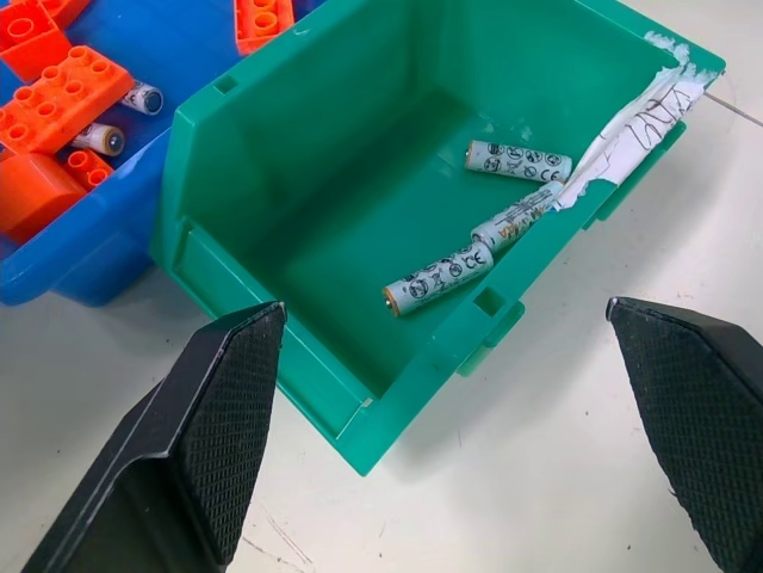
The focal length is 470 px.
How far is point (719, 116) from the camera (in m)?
0.255
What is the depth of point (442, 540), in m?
0.175
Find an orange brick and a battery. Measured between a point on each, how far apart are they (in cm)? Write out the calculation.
Orange brick: at (49, 110), depth: about 21.8 cm
Battery: at (470, 263), depth: about 20.9 cm
Difference in the image plane: about 20.8 cm
Depth difference = 21.8 - 20.9 = 0.9 cm
Straight-line distance = sqrt(difference in the image plane^2 + depth difference^2) = sqrt(20.8^2 + 0.9^2) = 20.8 cm
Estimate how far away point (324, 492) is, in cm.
18.0
